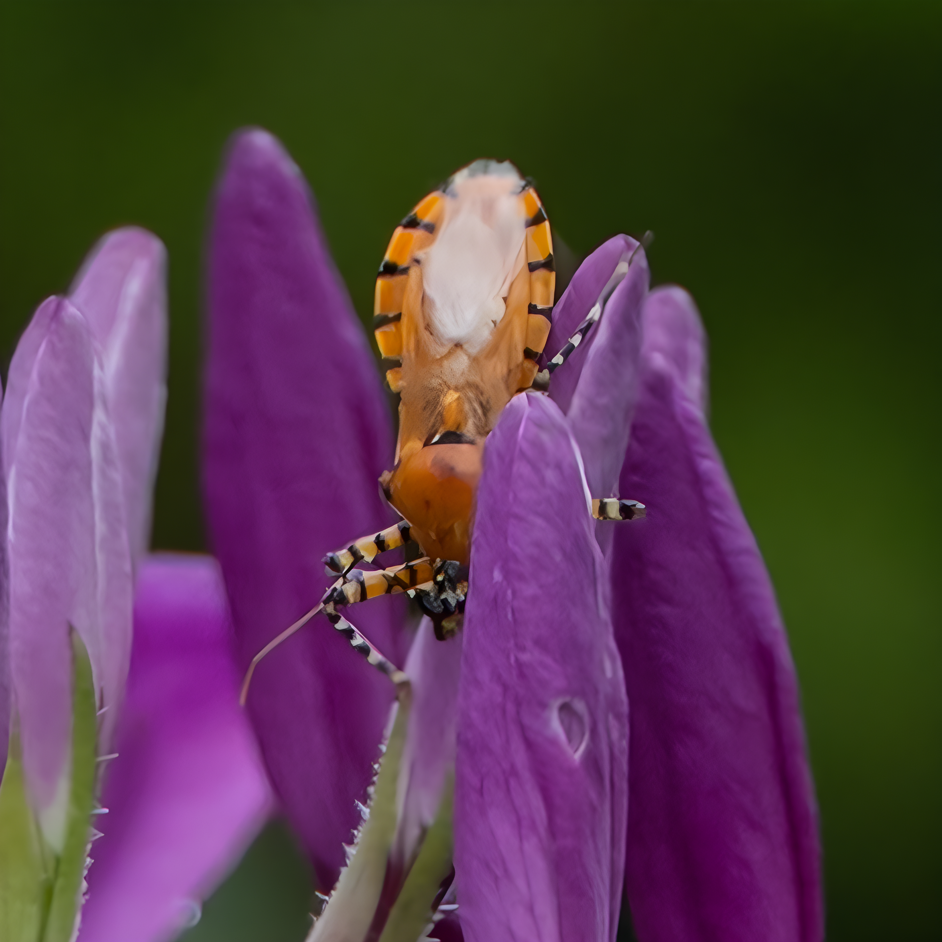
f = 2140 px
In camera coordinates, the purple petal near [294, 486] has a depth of 2.4in.
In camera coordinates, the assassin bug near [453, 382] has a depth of 2.1in.
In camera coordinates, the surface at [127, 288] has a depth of 2.5in.
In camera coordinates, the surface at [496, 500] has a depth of 1.9in.
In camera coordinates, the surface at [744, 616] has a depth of 2.1in.
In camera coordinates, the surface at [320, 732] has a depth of 2.4in.
